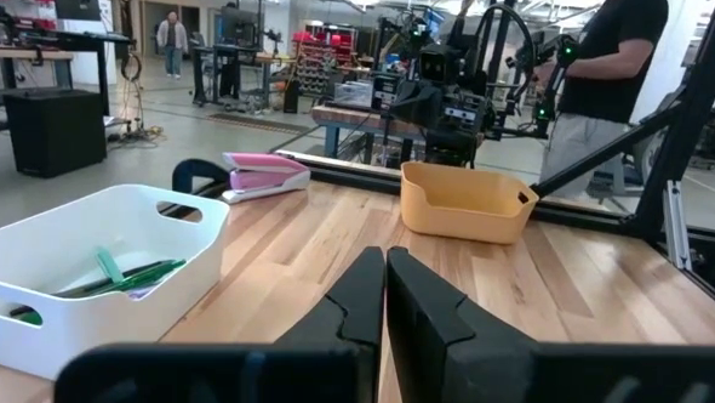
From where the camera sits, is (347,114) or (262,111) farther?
(262,111)

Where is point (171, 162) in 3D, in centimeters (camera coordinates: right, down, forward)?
(-163.7, -34.7, 342.3)

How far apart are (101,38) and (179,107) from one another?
5.101 feet

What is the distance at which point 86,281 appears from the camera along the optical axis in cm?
38.9

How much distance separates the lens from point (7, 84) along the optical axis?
3.177 metres

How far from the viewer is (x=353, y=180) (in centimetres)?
78.7

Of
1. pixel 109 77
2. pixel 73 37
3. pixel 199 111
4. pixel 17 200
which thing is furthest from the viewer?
pixel 199 111

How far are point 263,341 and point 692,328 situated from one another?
48.0 centimetres

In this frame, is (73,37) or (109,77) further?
(109,77)

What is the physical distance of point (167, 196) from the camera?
435 millimetres

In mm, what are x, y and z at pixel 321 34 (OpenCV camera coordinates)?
(-425, -1974, 4620)

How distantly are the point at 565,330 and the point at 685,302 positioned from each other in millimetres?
222

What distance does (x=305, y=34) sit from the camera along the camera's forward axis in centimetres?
462.2

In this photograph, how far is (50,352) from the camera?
0.875 feet

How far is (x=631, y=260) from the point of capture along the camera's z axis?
0.610 meters

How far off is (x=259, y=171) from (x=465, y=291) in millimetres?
377

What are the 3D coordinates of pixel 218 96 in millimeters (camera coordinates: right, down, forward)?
(-1797, -1357, 5043)

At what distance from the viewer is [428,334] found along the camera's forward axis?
0.218 feet

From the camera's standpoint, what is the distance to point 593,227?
2.336 ft

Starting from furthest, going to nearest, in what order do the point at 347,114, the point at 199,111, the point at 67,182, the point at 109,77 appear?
the point at 199,111 > the point at 109,77 > the point at 67,182 > the point at 347,114

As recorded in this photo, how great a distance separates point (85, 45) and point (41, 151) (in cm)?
128.1

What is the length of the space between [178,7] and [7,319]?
5.228 meters

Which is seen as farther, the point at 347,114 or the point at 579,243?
the point at 347,114
